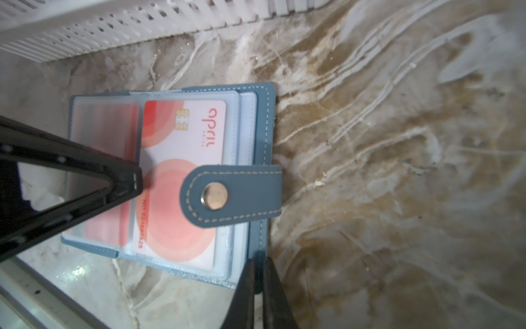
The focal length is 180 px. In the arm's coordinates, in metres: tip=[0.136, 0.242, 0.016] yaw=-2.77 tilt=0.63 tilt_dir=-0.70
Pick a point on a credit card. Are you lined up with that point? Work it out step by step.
Credit card: pixel (185, 148)
Spot straight below the gripper: (259, 264)
Gap right in the picture: about -0.040 m
Gap up in the picture: about 0.058 m
Picture right, in the arm's axes = (cos(yaw), sin(yaw)) = (cos(-2.77), sin(-2.77)) = (-0.932, -0.363)
Picture up, in the arm's axes = (-sin(yaw), cos(yaw)) = (0.363, -0.932)
Move = gap right * picture right + gap up * picture up = -0.040 * (-0.932, -0.363) + 0.058 * (0.363, -0.932) = (0.058, -0.040) m
Goal = tip + move = (0.136, 0.242) + (0.058, -0.040) = (0.194, 0.202) m
Distance to move = sqrt(0.058^2 + (-0.040)^2) = 0.070 m
Lined up (within 0.02 m)? 0.070 >= 0.02, so no
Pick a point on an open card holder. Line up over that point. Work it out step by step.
Open card holder: pixel (263, 119)
Spot straight below the gripper: (259, 264)
Gap right in the picture: about 0.004 m
Gap up in the picture: about 0.071 m
Picture right, in the arm's axes = (cos(yaw), sin(yaw)) = (cos(-2.77), sin(-2.77)) = (-0.932, -0.363)
Picture up, in the arm's axes = (-sin(yaw), cos(yaw)) = (0.363, -0.932)
Move = gap right * picture right + gap up * picture up = 0.004 * (-0.932, -0.363) + 0.071 * (0.363, -0.932) = (0.022, -0.068) m
Goal = tip + move = (0.136, 0.242) + (0.022, -0.068) = (0.158, 0.174) m
Distance to move = sqrt(0.022^2 + (-0.068)^2) = 0.071 m
Lined up to begin with (within 0.02 m)? 0.071 >= 0.02, so no
